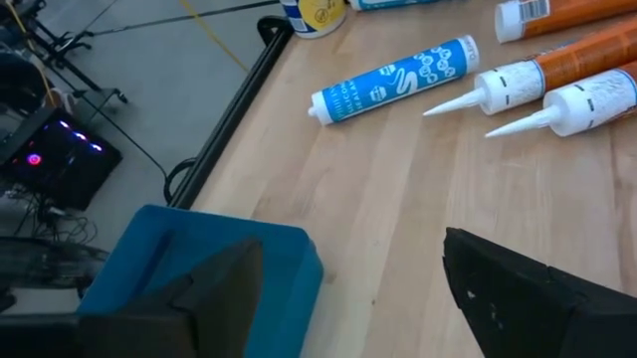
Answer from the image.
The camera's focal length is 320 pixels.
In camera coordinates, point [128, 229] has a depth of 15.6 in.
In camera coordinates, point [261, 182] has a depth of 17.9 in.
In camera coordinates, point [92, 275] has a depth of 60.4 in.
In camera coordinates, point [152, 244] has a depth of 16.6 in.
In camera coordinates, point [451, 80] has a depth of 17.0 in.
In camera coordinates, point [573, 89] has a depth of 12.2 in.
